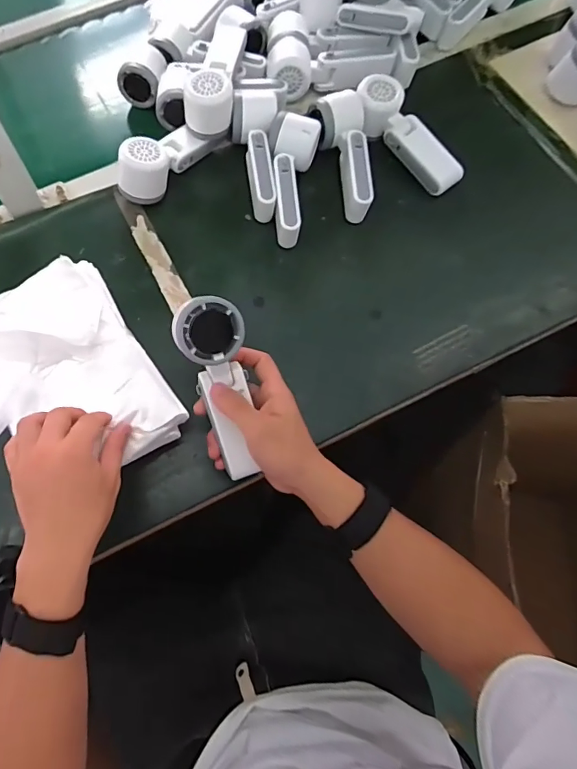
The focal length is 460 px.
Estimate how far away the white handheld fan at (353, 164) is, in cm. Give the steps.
Endpoints: (336, 92), (355, 223)
Real span: about 16.2 cm
Apparent span = sqrt((355 - 336)^2 + (223 - 92)^2) = 132 px
Depth = focal length * real span / apparent span = 460 * 16.2 / 132 = 56.5 cm
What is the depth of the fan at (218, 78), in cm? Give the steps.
Endpoints: (230, 6), (200, 135)
Real span: about 16.7 cm
Apparent span = sqrt((230 - 200)^2 + (135 - 6)^2) = 132 px
Depth = focal length * real span / apparent span = 460 * 16.7 / 132 = 58.2 cm
